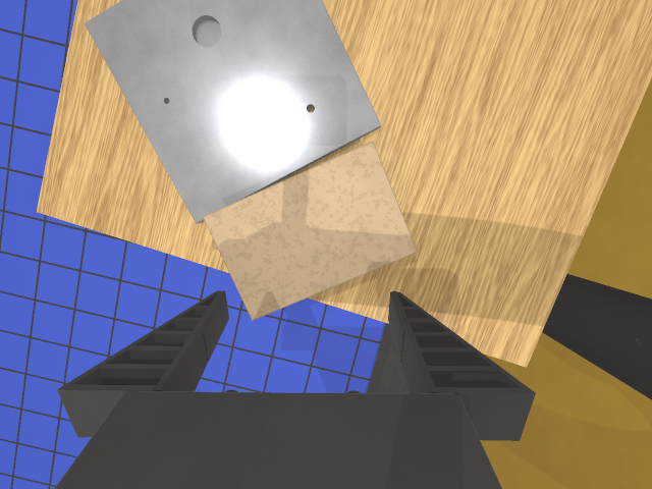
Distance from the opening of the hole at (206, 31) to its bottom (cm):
0.7
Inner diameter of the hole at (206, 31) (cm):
2.2
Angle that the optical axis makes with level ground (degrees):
83
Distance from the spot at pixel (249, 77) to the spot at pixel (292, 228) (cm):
13.2
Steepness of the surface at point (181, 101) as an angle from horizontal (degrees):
0
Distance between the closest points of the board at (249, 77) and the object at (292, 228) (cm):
0.6
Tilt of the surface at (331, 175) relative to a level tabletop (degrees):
0
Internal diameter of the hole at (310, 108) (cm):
0.6
